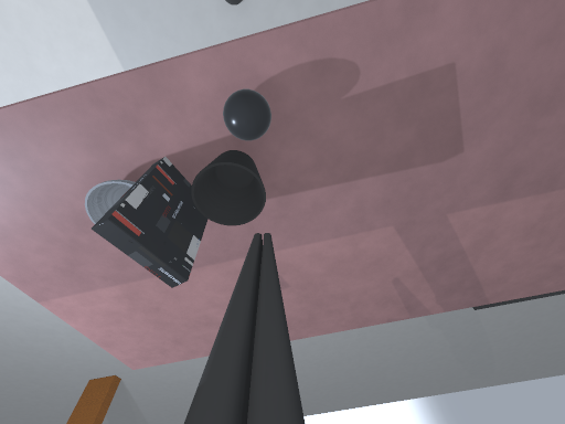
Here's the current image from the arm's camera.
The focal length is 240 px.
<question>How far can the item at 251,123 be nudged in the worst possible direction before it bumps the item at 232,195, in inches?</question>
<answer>0.8 inches.</answer>
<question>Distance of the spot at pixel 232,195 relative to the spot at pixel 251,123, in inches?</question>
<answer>4.9 inches.</answer>
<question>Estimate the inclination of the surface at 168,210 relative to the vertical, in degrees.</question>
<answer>0°.</answer>
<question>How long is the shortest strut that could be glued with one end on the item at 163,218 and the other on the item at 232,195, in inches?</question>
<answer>1.0 inches.</answer>
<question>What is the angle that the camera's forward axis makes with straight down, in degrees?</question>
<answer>35°.</answer>
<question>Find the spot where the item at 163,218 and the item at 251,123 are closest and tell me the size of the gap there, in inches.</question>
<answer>4.1 inches.</answer>
